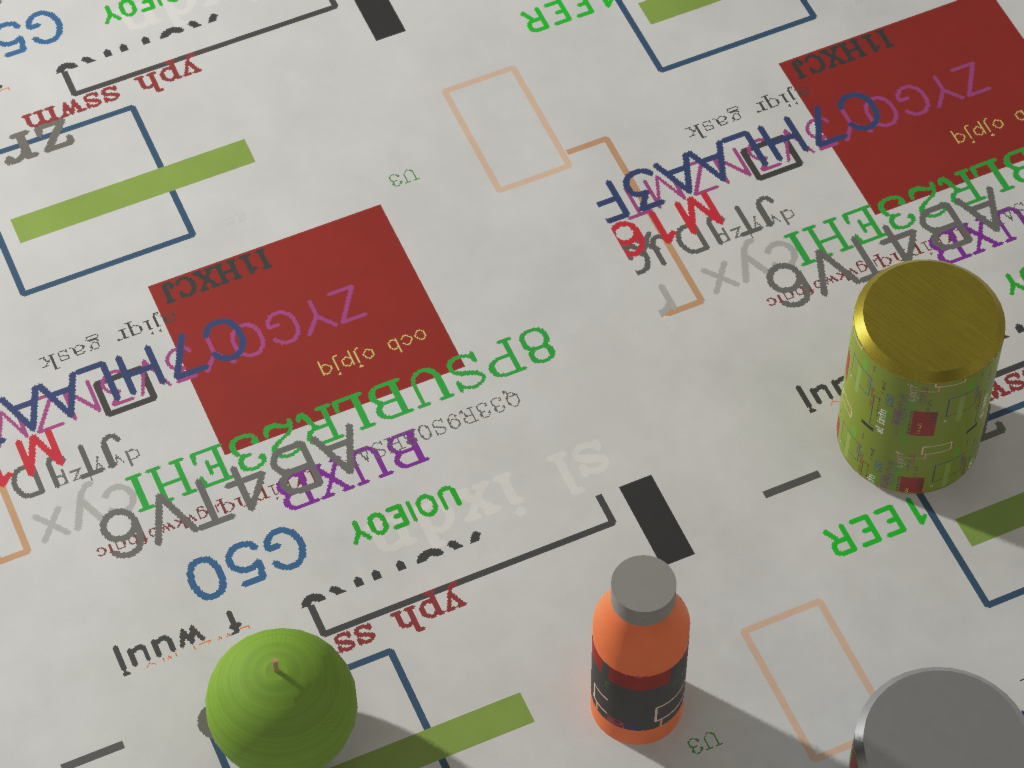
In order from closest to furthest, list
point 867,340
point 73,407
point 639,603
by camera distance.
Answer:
point 639,603
point 867,340
point 73,407

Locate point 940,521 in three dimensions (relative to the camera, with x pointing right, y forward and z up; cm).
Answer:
(21.9, 148.6, -7.0)

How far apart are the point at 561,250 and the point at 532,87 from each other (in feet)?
0.38

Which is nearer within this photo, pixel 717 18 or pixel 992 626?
pixel 992 626

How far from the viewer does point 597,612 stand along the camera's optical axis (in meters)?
1.36

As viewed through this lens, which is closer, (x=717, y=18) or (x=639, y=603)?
(x=639, y=603)

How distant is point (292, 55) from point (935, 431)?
0.45 m

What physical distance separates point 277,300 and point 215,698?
273 mm

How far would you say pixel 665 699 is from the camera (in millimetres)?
1385

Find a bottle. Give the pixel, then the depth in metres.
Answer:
[639,653], 1.345 metres

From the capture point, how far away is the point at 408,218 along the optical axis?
1.60 meters

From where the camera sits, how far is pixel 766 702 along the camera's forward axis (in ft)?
4.69

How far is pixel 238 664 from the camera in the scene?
1.37 metres

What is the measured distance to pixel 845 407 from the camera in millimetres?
1476

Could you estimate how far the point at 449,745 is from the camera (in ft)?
4.65

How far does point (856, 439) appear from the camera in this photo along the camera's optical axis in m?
1.48

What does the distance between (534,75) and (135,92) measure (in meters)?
0.23

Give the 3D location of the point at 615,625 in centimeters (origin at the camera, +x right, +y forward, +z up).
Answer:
(4.8, 134.3, -11.1)
